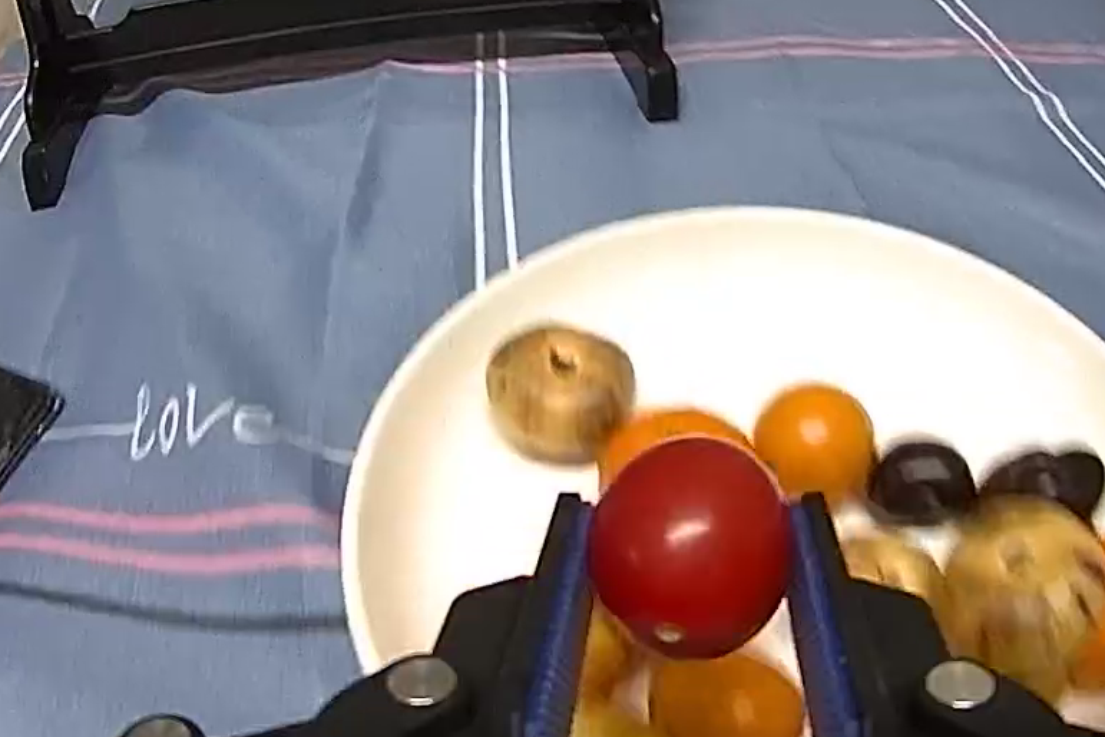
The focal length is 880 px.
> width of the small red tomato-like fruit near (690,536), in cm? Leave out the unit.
2.5
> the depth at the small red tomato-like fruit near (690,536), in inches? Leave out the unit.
4.1
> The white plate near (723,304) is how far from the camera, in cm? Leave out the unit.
31.9
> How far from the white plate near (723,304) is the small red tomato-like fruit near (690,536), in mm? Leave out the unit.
218
